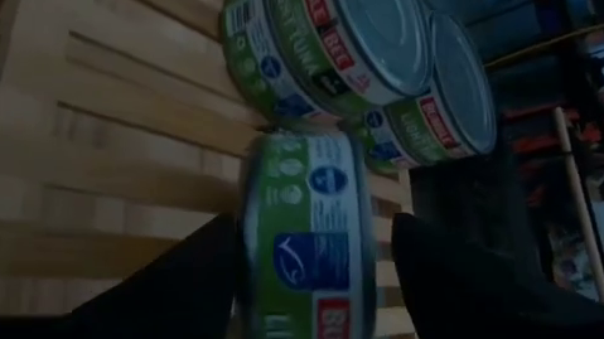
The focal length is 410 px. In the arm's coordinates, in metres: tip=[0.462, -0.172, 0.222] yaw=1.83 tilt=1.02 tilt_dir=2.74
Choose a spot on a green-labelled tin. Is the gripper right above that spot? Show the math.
Green-labelled tin: pixel (305, 260)
Where the gripper would land: (315, 228)
Gap right in the picture ≈ -0.014 m
Gap up in the picture ≈ -0.010 m
Picture right, in the arm's axes = (cos(yaw), sin(yaw)) = (cos(1.83), sin(1.83)) = (-0.256, 0.967)
Picture up, in the arm's axes = (-sin(yaw), cos(yaw)) = (-0.967, -0.256)
Move = gap right × picture right + gap up × picture up = -0.014 × (-0.256, 0.967) + (-0.010) × (-0.967, -0.256) = (0.013, -0.011) m
Target = tip + move = (0.462, -0.172) + (0.013, -0.011) = (0.475, -0.183) m
Length of the move = √(0.013² + (-0.011)²) = 0.017 m
Lined up (within 0.02 m)? 0.017 < 0.02, so yes
